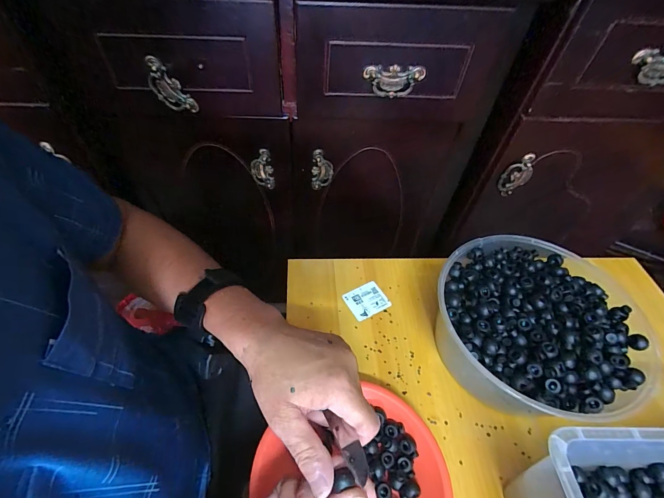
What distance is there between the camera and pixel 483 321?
0.379 m

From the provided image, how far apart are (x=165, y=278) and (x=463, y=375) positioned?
1.143ft

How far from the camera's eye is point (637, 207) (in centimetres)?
64.8

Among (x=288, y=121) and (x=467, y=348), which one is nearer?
(x=467, y=348)

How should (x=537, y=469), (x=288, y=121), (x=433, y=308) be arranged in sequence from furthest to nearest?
(x=288, y=121)
(x=433, y=308)
(x=537, y=469)

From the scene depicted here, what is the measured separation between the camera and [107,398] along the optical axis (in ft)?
0.793

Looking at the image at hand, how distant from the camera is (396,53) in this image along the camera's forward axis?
18.07 inches

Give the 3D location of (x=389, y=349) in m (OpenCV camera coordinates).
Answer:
(0.077, 0.136, 0.441)

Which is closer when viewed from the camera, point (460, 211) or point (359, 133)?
point (359, 133)

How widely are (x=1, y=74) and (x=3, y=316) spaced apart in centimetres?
45.3

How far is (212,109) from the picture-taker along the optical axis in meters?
0.523

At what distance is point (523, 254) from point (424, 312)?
0.152 meters

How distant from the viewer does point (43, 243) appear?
0.732 feet

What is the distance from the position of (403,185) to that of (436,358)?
36.1 centimetres

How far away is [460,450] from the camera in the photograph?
0.371m

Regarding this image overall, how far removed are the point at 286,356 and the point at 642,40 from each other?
571 millimetres

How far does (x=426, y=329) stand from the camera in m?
0.464

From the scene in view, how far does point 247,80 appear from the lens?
49.6 cm

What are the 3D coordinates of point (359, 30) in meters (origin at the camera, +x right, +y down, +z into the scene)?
(0.035, -0.289, 0.440)

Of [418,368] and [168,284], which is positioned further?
[418,368]

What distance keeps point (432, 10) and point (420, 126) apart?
0.166 m

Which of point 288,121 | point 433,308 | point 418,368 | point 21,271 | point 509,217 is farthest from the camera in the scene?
point 509,217

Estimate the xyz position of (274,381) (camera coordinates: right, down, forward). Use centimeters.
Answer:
(-4.7, 10.8, 26.0)
